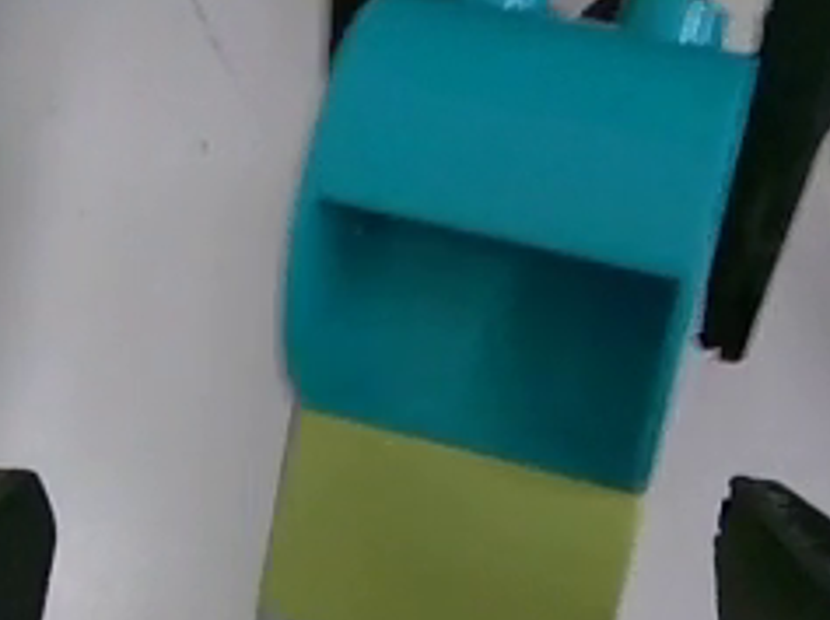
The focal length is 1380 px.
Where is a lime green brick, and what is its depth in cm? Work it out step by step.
Location: (450, 555)
Endpoints: (277, 512), (619, 600)
Span in pixels = √((619 − 277)² + (600 − 512)²) = 353 px
Physical span ≈ 3.0 cm
Depth = focal length × physical span ÷ span in pixels = 1380 × 3.0 ÷ 353 = 11.7 cm
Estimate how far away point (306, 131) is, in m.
0.56
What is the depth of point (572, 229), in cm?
10.4
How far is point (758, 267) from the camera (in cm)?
12.6
